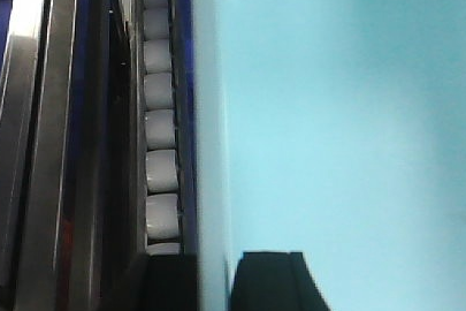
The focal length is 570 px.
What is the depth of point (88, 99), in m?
0.412
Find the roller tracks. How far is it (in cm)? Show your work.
Location: (162, 122)
Edge pixels: (139, 65), (183, 65)
Size in the image = 183 - 139 = 44 px
Actual size ~ 3.5 cm
Depth = focal length * actual size / size in the image = 570 * 3.5 / 44 = 45.3 cm
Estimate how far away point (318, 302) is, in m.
0.091
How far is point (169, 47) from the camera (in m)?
0.465
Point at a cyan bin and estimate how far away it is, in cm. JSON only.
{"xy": [394, 175], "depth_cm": 20.6}
